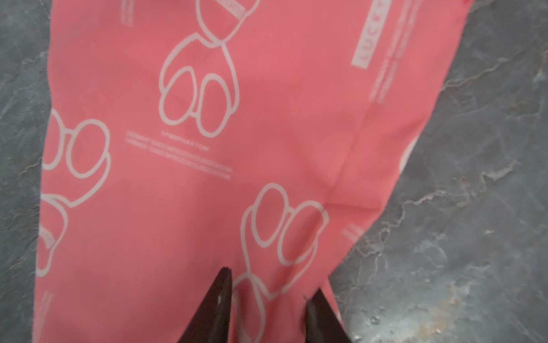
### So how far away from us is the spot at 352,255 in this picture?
10.5 cm

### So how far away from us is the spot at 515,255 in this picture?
9.8 cm

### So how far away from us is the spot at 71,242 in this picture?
11.0 cm

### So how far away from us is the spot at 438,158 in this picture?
10.2 cm

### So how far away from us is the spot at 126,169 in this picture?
10.5 cm

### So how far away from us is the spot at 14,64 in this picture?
12.4 cm

